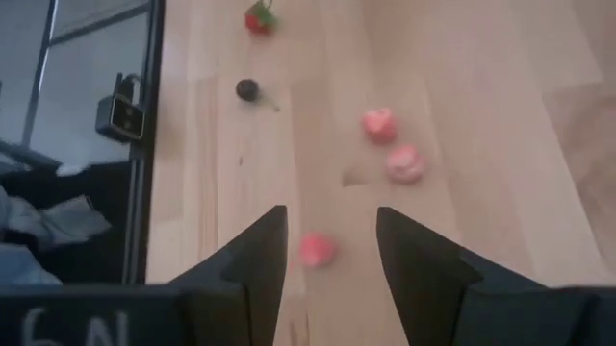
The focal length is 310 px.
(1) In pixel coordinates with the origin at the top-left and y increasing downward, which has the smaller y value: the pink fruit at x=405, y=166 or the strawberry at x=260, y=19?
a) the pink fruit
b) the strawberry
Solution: b
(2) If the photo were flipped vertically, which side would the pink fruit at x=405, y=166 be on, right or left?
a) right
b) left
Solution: a
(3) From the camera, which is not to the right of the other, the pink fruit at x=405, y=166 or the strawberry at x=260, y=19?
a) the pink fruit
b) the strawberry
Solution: b
